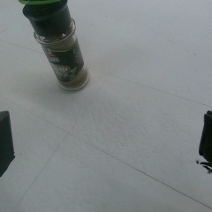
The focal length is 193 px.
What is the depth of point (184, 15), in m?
0.282
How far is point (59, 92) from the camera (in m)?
0.246
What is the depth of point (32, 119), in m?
0.230
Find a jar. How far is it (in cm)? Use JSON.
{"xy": [62, 53], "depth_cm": 19.1}
